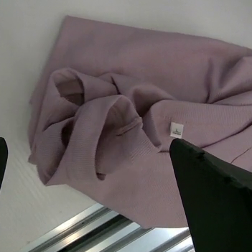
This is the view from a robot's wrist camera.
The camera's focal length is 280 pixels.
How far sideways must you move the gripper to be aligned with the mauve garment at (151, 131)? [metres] 0.051 m to the right, more or less.
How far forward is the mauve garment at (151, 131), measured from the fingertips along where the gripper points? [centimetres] 6.4 cm forward.
